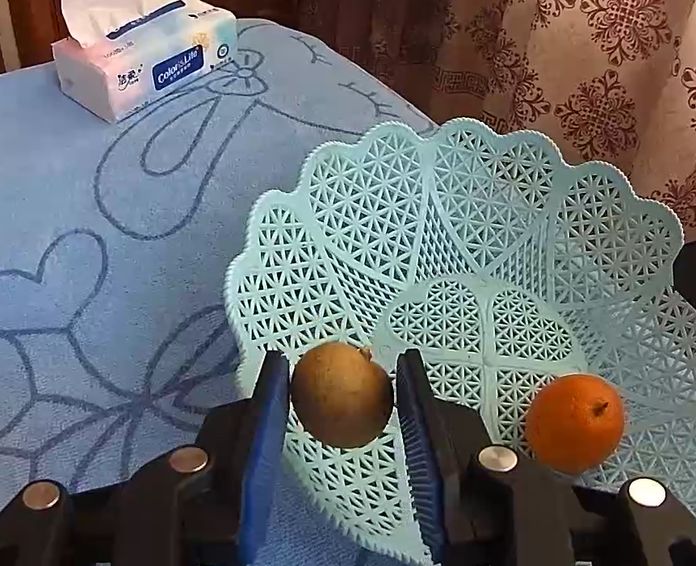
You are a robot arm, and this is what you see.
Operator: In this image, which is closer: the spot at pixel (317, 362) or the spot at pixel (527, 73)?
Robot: the spot at pixel (317, 362)
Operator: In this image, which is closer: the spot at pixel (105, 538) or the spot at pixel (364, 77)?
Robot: the spot at pixel (105, 538)
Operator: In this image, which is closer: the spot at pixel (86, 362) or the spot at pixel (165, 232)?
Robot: the spot at pixel (86, 362)
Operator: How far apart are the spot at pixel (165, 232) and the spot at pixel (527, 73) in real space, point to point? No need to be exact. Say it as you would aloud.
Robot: twenty-two inches
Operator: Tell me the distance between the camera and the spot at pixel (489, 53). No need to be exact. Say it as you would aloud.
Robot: thirty-four inches
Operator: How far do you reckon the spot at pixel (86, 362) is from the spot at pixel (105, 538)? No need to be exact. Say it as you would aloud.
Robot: six inches
